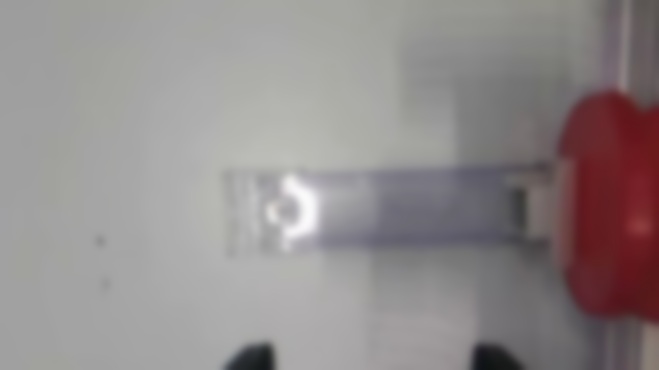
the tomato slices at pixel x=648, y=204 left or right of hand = right
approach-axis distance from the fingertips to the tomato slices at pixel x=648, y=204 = 6 cm
